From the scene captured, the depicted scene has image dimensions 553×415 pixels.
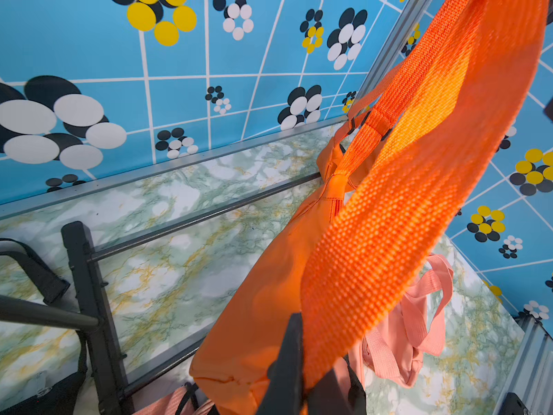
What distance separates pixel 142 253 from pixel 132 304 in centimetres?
7.5

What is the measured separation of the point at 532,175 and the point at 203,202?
0.724m

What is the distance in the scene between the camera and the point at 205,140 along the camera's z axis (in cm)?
56.2

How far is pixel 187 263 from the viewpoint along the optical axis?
1.419ft

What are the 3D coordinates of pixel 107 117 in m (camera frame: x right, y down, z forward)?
(-0.278, -0.141, 0.409)

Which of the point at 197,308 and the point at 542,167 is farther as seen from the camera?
the point at 542,167

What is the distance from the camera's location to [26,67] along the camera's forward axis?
312mm

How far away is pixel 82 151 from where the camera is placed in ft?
1.427

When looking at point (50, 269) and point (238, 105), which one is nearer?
point (50, 269)

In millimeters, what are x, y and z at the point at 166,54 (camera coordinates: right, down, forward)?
(-171, -226, 372)

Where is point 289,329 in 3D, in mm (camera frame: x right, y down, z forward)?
(5, 40, 85)

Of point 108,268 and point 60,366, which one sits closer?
point 60,366

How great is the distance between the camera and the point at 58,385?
326 millimetres

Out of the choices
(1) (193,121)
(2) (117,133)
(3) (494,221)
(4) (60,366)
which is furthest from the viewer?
(3) (494,221)

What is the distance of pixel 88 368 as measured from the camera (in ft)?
1.142

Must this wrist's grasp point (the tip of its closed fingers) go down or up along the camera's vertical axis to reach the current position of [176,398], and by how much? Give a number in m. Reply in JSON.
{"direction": "down", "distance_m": 0.187}

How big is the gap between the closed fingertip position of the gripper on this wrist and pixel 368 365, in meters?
0.351

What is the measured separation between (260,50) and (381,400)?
634 mm

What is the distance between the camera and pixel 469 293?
54.1cm

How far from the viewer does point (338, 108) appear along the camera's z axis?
737 mm

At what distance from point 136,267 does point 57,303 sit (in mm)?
97

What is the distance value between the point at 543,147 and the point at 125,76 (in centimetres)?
80.0

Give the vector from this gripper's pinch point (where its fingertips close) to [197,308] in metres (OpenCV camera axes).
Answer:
(-0.136, 0.108, 0.306)

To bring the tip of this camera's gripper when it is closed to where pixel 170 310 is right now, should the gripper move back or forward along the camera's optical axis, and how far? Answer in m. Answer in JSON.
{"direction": "forward", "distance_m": 0.297}

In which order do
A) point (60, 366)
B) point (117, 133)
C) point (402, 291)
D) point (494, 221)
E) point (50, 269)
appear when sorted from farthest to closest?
1. point (494, 221)
2. point (117, 133)
3. point (50, 269)
4. point (60, 366)
5. point (402, 291)

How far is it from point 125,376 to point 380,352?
0.360 m

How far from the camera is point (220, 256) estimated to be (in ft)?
1.475
